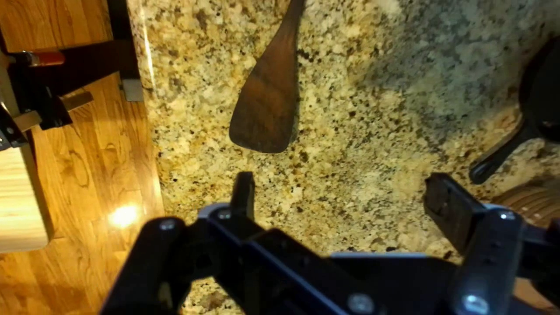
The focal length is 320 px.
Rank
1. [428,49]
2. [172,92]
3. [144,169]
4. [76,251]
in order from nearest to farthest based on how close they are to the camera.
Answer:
[172,92] < [428,49] < [144,169] < [76,251]

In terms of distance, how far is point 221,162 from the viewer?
40.1 cm

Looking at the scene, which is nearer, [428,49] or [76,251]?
[428,49]

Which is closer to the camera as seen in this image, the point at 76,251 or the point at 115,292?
the point at 115,292

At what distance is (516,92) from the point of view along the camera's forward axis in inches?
16.90

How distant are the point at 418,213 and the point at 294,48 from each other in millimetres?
306

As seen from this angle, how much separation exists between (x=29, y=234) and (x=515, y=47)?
670 millimetres

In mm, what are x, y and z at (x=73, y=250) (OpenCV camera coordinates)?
(-963, 426, 1481)

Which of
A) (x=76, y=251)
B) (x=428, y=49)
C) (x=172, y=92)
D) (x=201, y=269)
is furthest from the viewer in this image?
(x=76, y=251)

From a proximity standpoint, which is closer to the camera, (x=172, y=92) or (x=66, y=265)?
(x=172, y=92)

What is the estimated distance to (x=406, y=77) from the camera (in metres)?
0.397

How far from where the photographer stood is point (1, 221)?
411 millimetres

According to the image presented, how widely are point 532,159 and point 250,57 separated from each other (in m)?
0.440

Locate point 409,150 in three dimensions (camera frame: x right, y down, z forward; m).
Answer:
(0.173, -0.011, 0.437)

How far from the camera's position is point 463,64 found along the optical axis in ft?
1.321

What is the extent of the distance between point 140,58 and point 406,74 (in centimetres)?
30.9

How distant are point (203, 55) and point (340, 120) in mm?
181

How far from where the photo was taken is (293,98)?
377 mm

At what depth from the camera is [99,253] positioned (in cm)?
150.7

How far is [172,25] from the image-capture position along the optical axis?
0.334 meters

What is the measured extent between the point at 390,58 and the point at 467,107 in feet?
0.441

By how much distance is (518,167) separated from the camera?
47.9 cm

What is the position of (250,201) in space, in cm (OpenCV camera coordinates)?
(-1.3, 1.8, 13.6)
